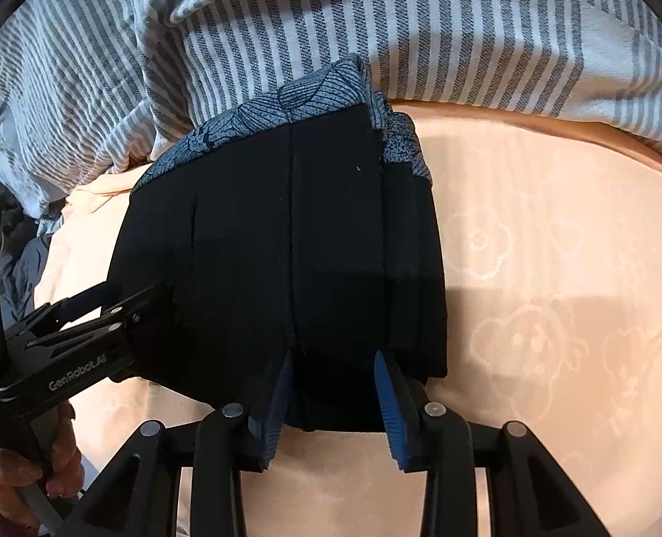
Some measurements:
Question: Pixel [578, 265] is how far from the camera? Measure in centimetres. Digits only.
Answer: 13.7

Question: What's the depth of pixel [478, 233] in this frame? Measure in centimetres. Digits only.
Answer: 16.4

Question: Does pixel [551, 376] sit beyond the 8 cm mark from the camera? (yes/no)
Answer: Yes

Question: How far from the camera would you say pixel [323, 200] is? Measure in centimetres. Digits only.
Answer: 13.6

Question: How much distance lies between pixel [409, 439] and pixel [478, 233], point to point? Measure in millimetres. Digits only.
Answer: 142

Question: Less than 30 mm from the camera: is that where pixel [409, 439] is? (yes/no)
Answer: No

